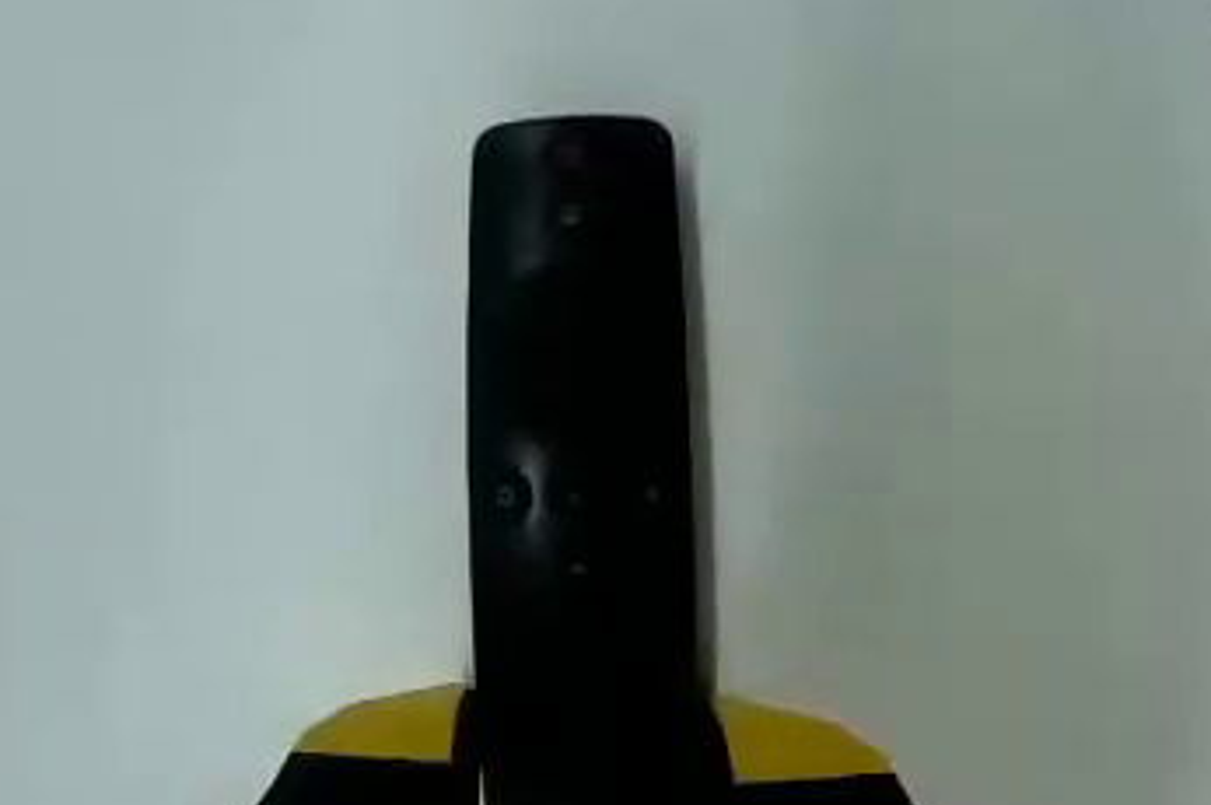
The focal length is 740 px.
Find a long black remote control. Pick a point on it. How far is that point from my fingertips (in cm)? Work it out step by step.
Where the fingertips would meet: at (582, 610), depth ≈ 12.4 cm
Long black remote control: at (579, 393), depth ≈ 11.4 cm
Ahead = object depth - fingertip depth = 11.4 - 12.4 = -1.0 cm
Right of the fingertips ≈ 0.0 cm
Down from the fingertips ≈ -4.0 cm
Distance = √(ahead² + right² + down²) = √((-1.0)² + 0.0² + (-4.0)²) = 4.1 cm
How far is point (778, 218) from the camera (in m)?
0.142
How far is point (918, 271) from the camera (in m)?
0.139
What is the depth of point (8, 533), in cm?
13.4
